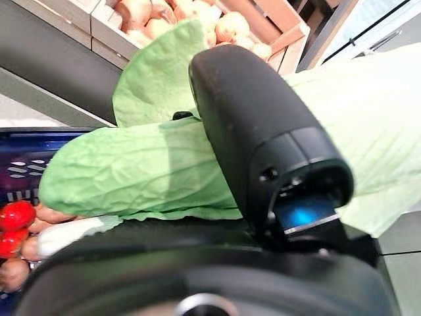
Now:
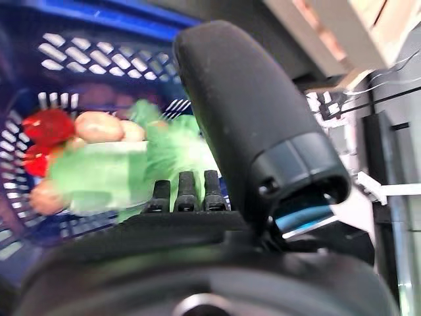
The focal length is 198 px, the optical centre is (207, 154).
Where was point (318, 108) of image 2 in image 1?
hidden
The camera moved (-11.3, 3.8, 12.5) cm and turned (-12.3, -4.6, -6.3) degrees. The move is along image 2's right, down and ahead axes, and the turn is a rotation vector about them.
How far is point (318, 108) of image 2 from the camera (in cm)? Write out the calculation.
Match in image 1: hidden, so can't triangulate
Depth by eye ≈ 98.5 cm
